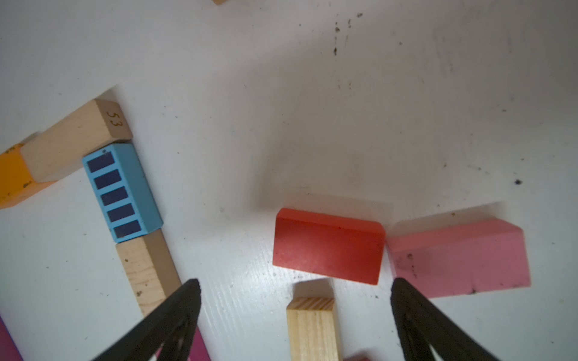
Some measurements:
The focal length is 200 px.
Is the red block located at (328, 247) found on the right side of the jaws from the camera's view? Yes
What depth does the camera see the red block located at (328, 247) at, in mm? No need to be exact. Around 117 mm
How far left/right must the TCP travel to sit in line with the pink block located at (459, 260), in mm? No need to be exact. Right: 86 mm
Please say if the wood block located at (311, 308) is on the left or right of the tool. Right
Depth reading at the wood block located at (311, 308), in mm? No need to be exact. Around 130 mm
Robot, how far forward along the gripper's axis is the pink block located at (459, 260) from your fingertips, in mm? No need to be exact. Around 14 mm
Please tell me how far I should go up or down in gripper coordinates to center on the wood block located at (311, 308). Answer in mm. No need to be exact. Down: 41 mm
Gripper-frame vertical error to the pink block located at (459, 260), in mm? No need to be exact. Up: 5 mm
